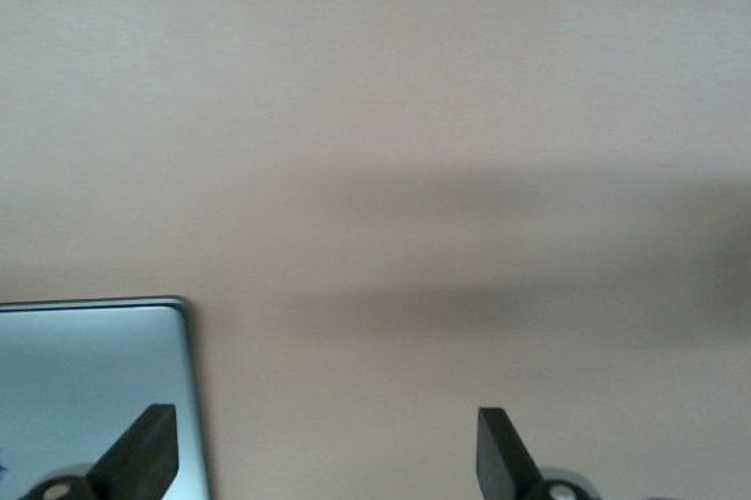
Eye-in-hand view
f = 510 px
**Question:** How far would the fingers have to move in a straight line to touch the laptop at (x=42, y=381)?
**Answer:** About 280 mm

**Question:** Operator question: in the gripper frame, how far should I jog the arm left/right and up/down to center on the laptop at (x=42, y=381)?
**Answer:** Left: 207 mm, then down: 63 mm

